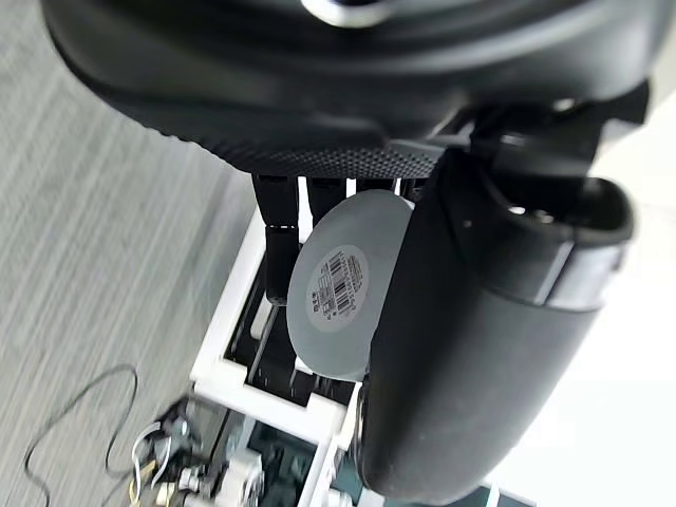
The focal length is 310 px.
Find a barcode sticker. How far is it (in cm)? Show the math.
Position in the image: (339, 280)
Endpoints: (337, 247), (337, 330)
Span in the image = 330 - 247 = 83 px
True span ≈ 2.9 cm
Distance = focal length × true span / span in the image = 310 × 2.9 / 83 = 10.8 cm
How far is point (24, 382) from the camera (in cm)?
75.5
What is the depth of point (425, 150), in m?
0.075
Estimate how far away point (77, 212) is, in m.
0.765
